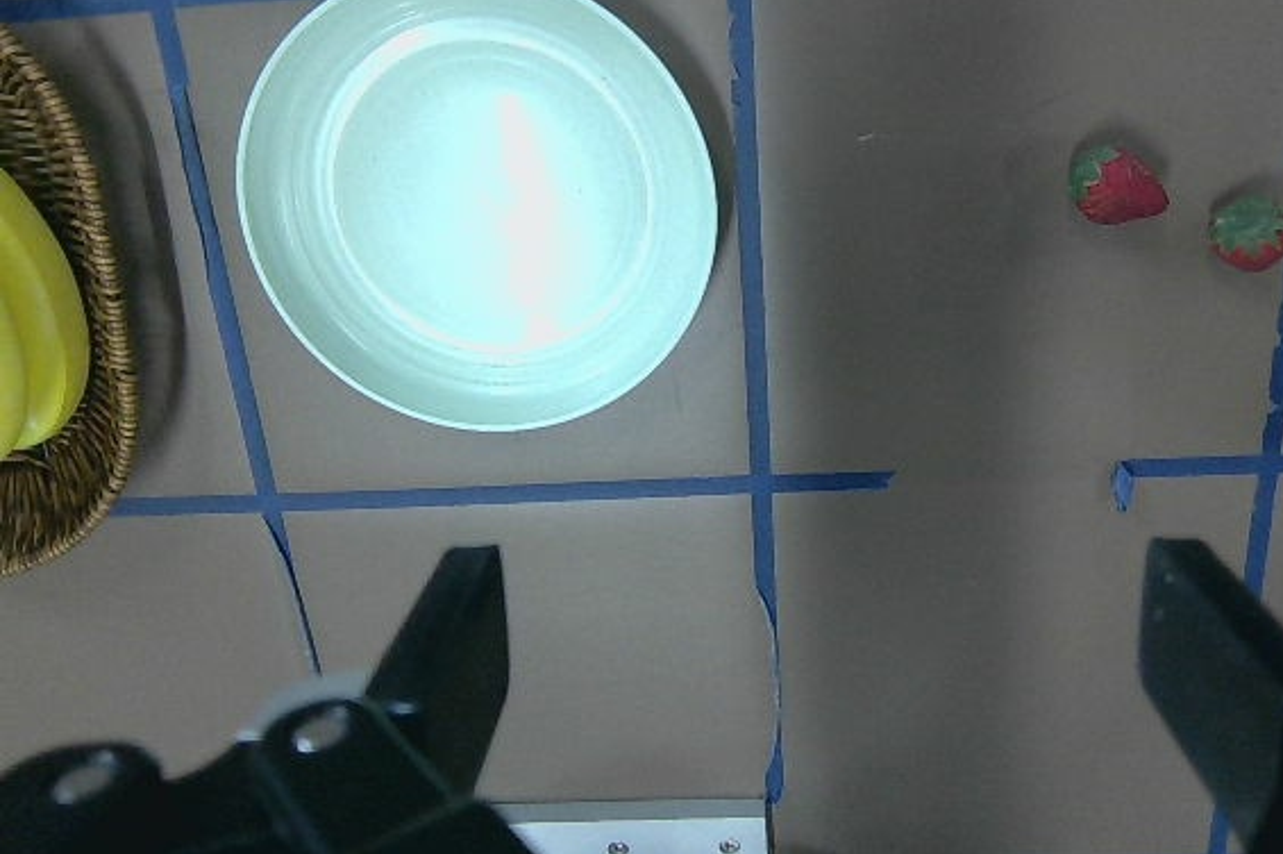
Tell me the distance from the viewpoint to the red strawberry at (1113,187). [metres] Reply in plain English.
Around 0.425 m.
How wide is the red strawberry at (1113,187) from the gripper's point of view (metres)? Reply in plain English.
Around 0.035 m across.
